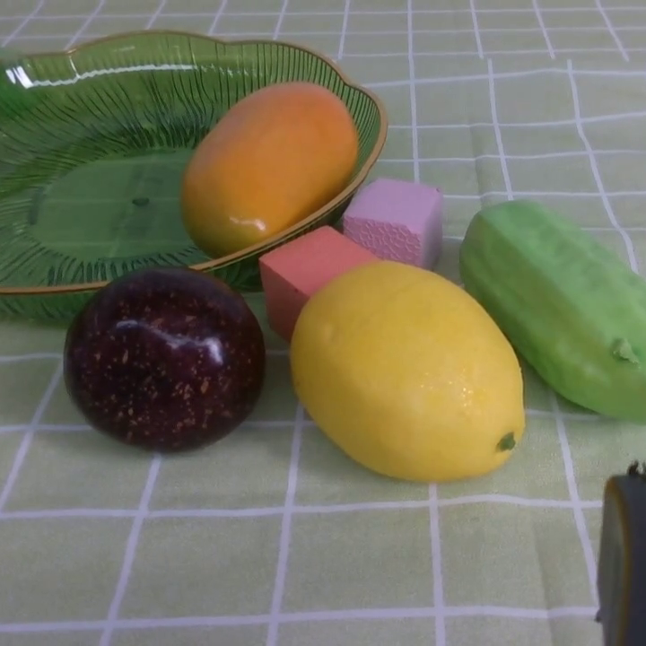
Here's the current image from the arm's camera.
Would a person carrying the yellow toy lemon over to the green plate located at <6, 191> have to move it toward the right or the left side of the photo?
Left.
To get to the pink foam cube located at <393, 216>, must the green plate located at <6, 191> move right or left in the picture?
Right.
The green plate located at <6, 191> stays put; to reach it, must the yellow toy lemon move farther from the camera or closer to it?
Farther.
